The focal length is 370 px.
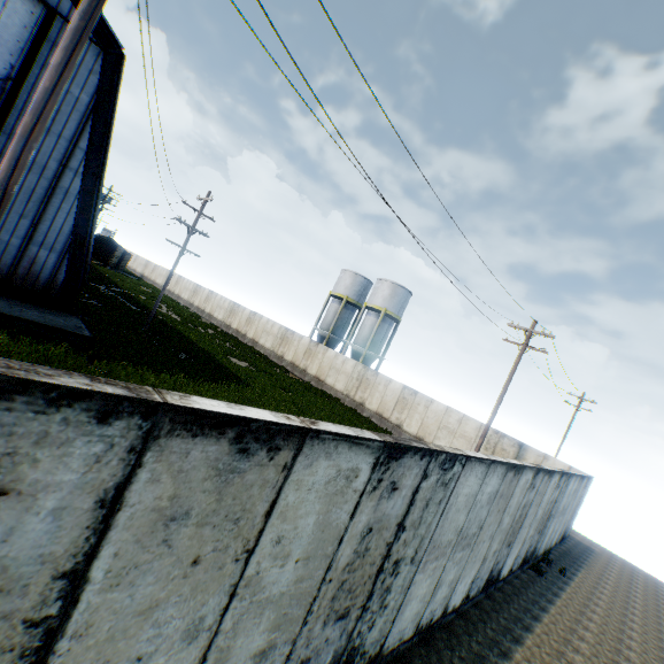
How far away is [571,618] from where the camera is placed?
1094cm

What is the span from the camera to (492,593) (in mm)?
10234

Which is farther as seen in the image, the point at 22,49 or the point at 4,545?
the point at 22,49

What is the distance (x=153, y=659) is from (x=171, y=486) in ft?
4.66

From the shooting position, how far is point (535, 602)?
430 inches

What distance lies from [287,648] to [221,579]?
1.70m

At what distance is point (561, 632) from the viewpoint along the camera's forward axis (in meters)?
9.84

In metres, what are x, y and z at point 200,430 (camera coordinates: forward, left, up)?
(2.29, 0.82, -0.61)

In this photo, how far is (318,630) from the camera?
4076 mm

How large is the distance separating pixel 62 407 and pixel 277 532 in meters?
2.07

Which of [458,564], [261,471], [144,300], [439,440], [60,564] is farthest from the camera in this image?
[144,300]

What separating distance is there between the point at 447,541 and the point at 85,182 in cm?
1852

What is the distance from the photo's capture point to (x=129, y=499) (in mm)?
2104

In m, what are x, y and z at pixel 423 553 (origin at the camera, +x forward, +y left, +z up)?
(5.56, -1.39, -3.36)

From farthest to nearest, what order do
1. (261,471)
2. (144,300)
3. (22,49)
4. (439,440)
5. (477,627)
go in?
(144,300) > (439,440) > (22,49) > (477,627) > (261,471)

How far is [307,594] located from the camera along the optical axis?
370 cm

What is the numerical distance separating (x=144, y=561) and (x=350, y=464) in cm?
185

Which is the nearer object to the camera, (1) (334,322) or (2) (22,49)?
(2) (22,49)

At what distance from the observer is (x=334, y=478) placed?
11.2 ft

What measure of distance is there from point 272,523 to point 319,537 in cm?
76

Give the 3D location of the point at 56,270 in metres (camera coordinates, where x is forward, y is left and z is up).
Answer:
(15.88, 11.90, 2.65)

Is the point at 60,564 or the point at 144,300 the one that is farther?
the point at 144,300

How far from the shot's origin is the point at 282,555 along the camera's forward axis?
3225 mm
